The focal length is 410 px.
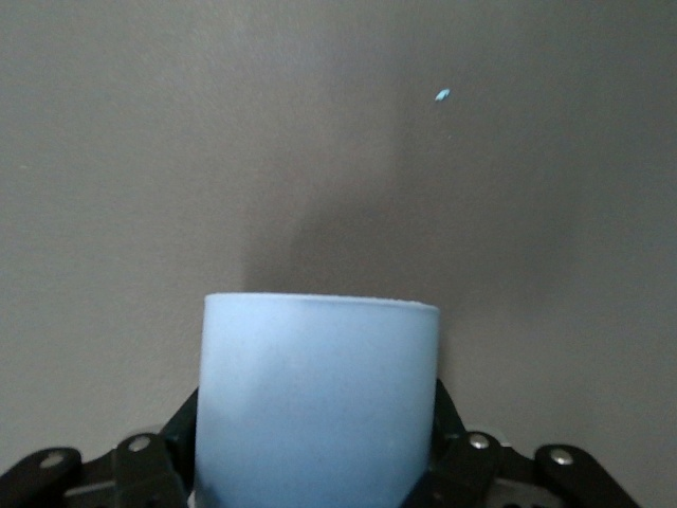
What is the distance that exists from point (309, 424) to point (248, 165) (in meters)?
0.137

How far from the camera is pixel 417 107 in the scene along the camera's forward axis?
20.2cm

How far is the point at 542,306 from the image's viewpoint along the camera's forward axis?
0.671ft

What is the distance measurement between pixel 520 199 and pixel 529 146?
27mm

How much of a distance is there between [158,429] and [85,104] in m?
0.161

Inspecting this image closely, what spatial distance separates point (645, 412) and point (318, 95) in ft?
0.754

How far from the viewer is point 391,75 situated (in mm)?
202

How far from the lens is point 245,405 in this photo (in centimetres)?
10.5

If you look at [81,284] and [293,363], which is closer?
[293,363]

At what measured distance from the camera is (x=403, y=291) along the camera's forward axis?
203 mm

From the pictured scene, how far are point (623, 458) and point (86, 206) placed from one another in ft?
0.977

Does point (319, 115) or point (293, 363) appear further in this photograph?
point (319, 115)

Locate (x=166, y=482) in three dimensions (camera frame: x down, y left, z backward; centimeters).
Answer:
(4.9, 3.8, -8.8)

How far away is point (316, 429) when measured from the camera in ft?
0.330

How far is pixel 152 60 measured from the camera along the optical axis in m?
0.199

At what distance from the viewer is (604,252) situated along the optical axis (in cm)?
20.5

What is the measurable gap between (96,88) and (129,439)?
170 mm

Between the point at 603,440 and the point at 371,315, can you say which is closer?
the point at 371,315

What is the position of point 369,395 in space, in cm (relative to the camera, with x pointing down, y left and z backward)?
(3.5, -0.7, -10.3)

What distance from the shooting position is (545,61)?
0.203 metres

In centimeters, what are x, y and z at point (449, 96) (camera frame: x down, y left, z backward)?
(-7.9, -5.3, -20.2)
